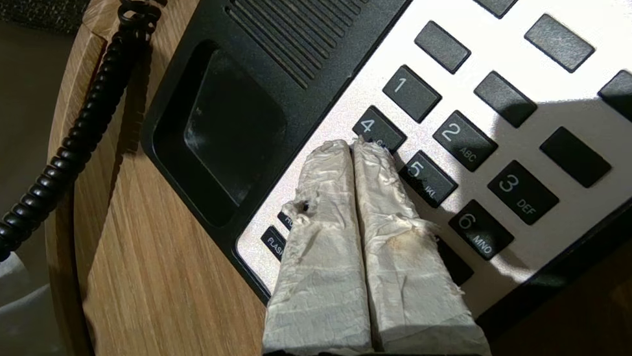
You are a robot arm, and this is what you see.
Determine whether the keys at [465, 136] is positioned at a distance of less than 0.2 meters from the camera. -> yes
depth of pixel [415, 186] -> 0.123 meters
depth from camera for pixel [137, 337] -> 0.230 meters
